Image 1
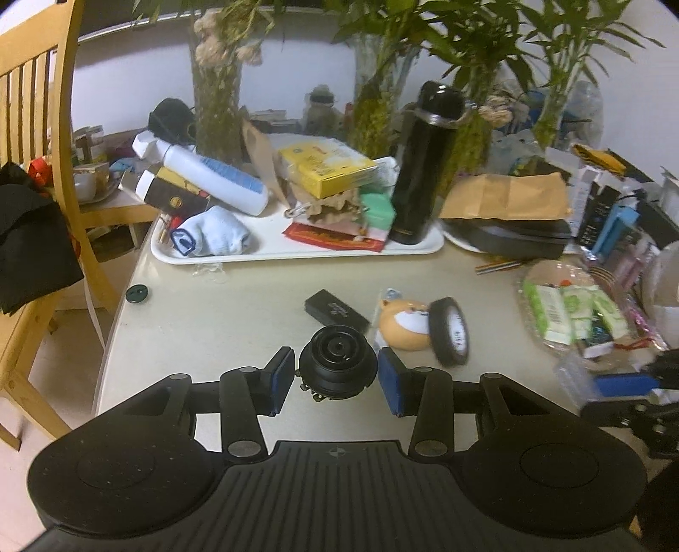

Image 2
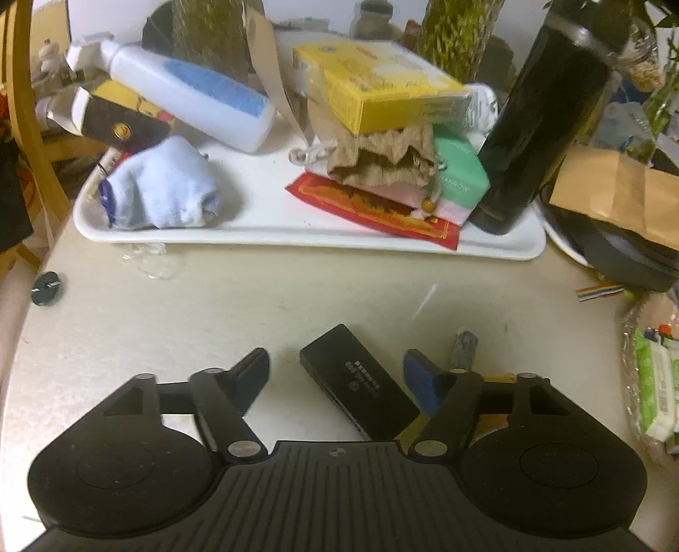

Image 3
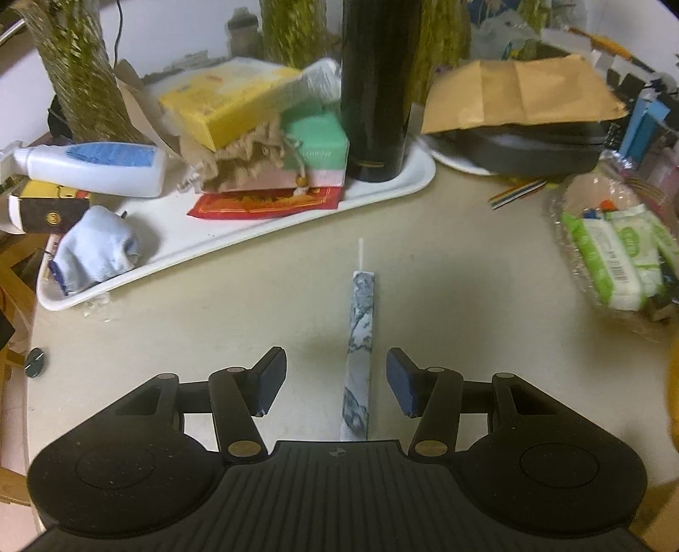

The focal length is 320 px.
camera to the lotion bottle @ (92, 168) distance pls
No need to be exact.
about 222 mm

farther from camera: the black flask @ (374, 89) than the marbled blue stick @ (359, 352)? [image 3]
yes

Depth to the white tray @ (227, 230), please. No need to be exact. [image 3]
about 253 mm

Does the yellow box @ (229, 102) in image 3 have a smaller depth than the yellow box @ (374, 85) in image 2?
no

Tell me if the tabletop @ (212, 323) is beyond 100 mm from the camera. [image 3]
yes

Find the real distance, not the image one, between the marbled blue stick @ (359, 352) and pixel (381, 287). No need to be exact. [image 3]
about 59 mm

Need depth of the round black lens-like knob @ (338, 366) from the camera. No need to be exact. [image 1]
about 140 mm

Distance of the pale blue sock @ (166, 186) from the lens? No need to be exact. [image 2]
about 182 mm

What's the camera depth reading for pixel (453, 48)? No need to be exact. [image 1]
about 324 mm

